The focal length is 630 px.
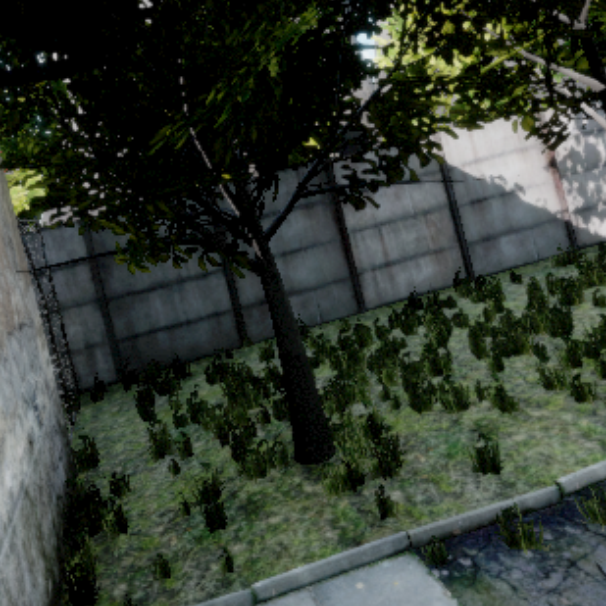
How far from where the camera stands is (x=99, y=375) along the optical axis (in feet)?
45.6

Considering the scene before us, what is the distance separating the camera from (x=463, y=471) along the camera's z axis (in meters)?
7.64

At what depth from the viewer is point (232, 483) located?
8.39 metres

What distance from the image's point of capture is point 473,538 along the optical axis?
6472 millimetres

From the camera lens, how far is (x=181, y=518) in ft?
25.4

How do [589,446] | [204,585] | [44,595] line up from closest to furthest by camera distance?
1. [44,595]
2. [204,585]
3. [589,446]

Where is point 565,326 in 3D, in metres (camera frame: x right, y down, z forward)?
(4.09, 0.24, 11.04)

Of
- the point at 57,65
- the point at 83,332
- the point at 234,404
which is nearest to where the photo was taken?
the point at 57,65

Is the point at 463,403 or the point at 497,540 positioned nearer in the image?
the point at 497,540

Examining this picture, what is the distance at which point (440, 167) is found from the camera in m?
15.7

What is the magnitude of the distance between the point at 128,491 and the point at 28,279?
128 inches

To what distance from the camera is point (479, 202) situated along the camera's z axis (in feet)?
52.9

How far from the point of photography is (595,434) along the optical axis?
7898 millimetres

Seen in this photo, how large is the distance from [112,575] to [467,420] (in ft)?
15.4

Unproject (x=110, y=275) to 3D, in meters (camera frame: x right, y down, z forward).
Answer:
(-4.29, -0.63, 13.58)

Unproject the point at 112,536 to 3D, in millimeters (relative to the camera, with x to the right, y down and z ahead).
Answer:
(-2244, 2629, 7597)

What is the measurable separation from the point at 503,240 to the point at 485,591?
1187cm

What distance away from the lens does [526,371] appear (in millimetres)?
10045

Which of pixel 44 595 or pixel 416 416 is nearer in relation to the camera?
pixel 44 595

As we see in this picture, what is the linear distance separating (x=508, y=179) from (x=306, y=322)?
6250 millimetres

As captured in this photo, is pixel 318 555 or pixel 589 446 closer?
pixel 318 555

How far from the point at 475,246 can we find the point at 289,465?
31.3 ft

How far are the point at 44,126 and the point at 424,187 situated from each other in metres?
9.88
